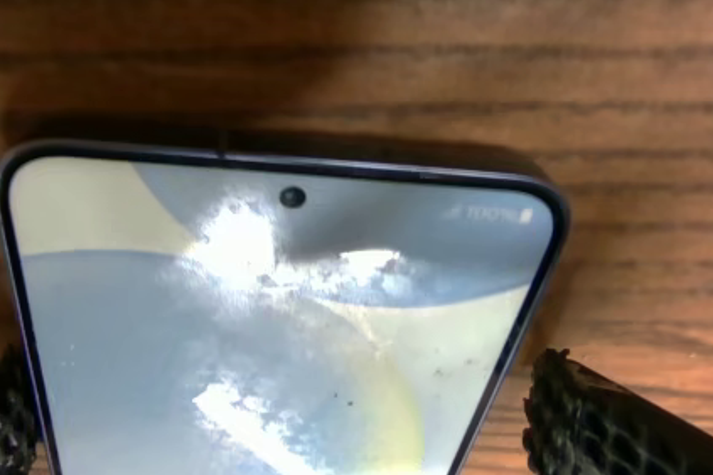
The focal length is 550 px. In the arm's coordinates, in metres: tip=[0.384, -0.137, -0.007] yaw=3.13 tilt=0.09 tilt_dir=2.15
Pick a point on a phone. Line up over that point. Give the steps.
Phone: pixel (277, 300)
Going straight down, the gripper lands at: (285, 384)
Offset right in the image ≈ -0.001 m
Offset up in the image ≈ 0.021 m
Image right, in the arm's axes = (cos(yaw), sin(yaw)) = (cos(3.13), sin(3.13)) = (-1.000, 0.012)
Image up, in the arm's axes = (-sin(yaw), cos(yaw)) = (-0.012, -1.000)
Move = offset right * image right + offset up * image up = -0.001 * (-1.000, 0.012) + 0.021 * (-0.012, -1.000) = (0.001, -0.021) m
Target = tip + move = (0.384, -0.137) + (0.001, -0.021) = (0.385, -0.158) m
Distance to move = sqrt(0.001^2 + (-0.021)^2) = 0.021 m
Lined up to begin with (within 0.02 m)? 0.021 >= 0.02, so no
